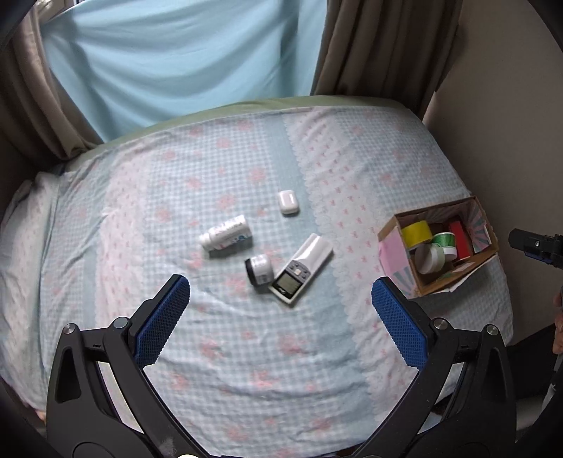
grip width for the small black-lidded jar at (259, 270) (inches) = 2
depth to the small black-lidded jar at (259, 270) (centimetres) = 39
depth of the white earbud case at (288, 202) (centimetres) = 50
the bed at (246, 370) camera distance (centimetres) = 33
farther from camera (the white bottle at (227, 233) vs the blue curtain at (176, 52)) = blue curtain
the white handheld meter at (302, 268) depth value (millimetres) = 428
